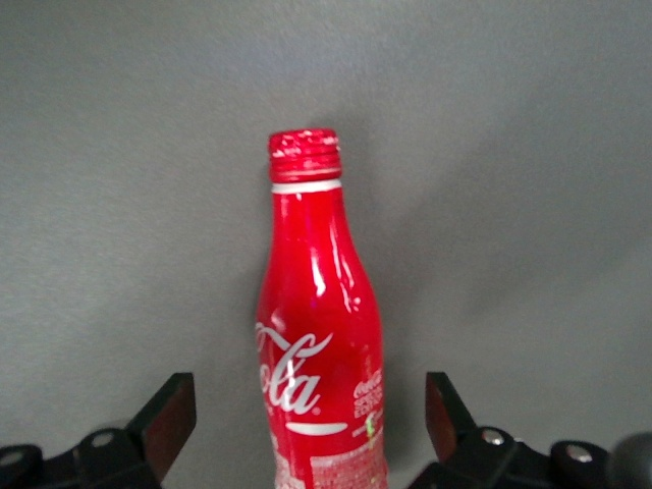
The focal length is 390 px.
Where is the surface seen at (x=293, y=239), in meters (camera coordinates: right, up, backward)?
(-0.013, 0.002, -0.142)

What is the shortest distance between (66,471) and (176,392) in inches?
1.38

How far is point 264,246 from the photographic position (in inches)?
7.06

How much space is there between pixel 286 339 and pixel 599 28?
0.649ft

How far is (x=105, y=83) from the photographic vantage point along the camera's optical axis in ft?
0.527

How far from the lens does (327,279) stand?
14.1 cm

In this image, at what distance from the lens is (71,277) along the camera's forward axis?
172mm

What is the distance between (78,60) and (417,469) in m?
0.252

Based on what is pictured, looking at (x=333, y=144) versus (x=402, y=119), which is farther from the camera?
(x=402, y=119)

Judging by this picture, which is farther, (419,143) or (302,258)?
(419,143)

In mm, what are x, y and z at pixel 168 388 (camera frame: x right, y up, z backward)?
(-52, -46, -125)

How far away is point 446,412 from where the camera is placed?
0.354 ft

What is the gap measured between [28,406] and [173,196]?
12.1cm

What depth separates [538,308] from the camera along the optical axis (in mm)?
201

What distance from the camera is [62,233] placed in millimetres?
169

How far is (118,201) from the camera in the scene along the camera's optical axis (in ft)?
0.554

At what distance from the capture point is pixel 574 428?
0.713 feet

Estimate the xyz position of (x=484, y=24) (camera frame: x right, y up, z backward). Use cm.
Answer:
(6.9, 9.8, -17.4)

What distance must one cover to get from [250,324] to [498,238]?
5.01 inches

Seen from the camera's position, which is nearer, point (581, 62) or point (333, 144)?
point (333, 144)

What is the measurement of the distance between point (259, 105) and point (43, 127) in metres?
0.089
